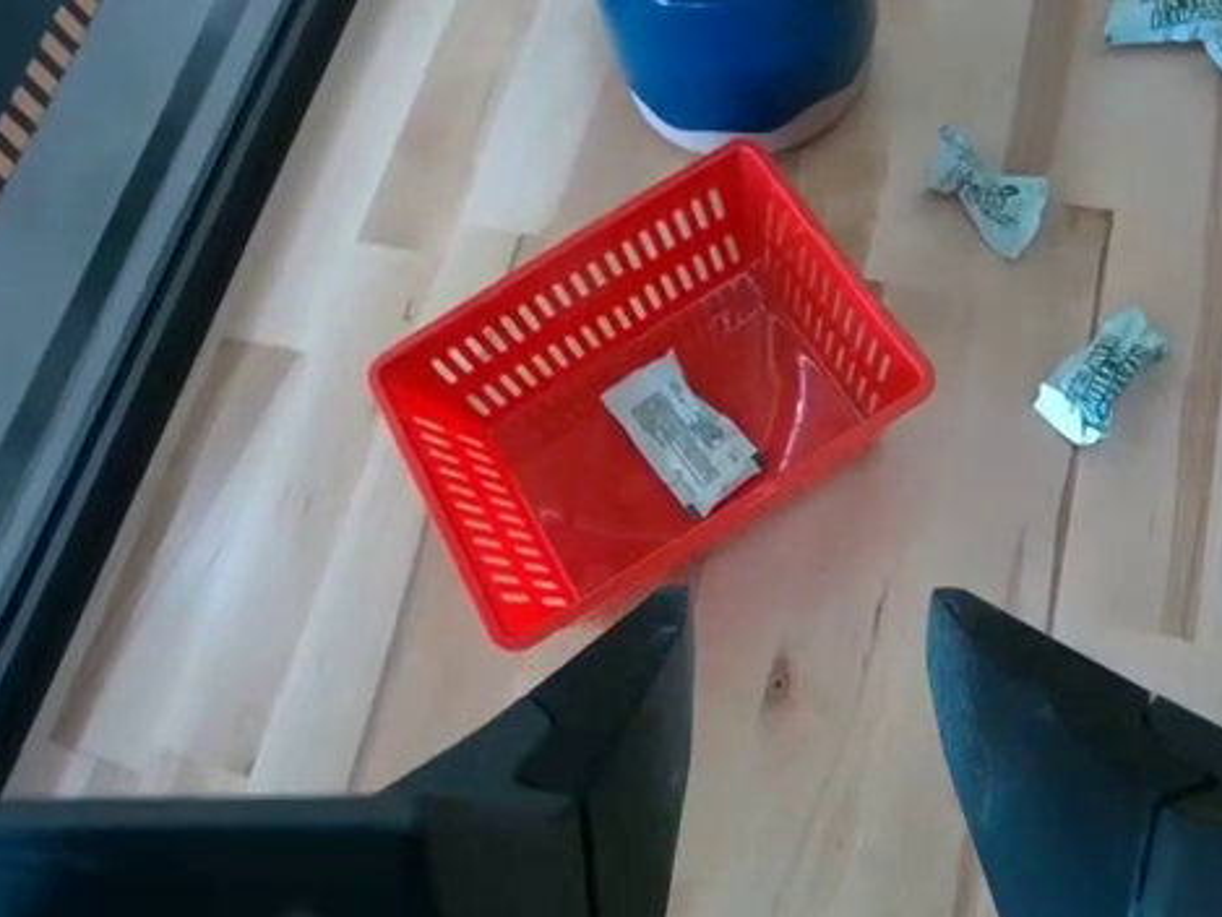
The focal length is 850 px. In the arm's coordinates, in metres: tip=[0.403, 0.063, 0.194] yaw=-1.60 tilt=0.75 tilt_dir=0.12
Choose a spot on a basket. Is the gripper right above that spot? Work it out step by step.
Basket: pixel (683, 433)
Going straight down, the gripper lands at: (844, 746)
Gap right in the picture ≈ -0.053 m
Gap up in the picture ≈ 0.108 m
Picture right, in the arm's axes = (cos(yaw), sin(yaw)) = (cos(-1.60), sin(-1.60)) = (-0.029, -1.000)
Picture up, in the arm's axes = (-sin(yaw), cos(yaw)) = (1.000, -0.029)
Move = gap right · picture right + gap up · picture up = -0.053 · (-0.029, -1.000) + 0.108 · (1.000, -0.029) = (0.110, 0.050) m
Goal = tip + move = (0.403, 0.063) + (0.110, 0.050) = (0.513, 0.113) m
Distance to move = √(0.110² + 0.050²) = 0.121 m
Lined up (within 0.02 m)? 0.121 ≥ 0.02, so no
